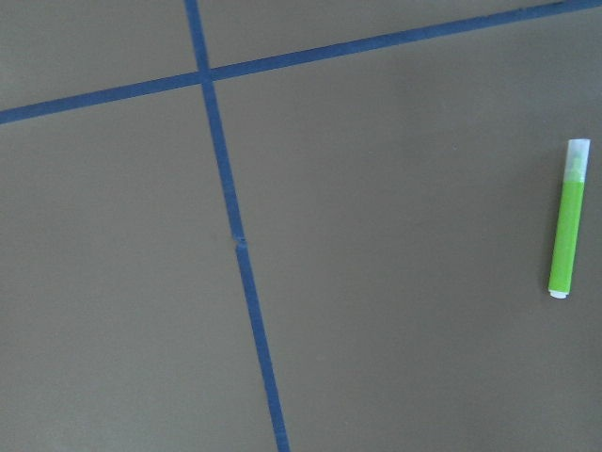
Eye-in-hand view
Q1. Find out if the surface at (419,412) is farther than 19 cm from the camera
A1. yes

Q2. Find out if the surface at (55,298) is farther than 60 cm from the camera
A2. no

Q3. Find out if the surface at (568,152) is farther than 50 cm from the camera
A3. no

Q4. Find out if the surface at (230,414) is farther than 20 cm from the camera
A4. yes

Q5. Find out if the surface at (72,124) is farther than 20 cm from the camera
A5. yes

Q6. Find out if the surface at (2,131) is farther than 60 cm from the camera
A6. no

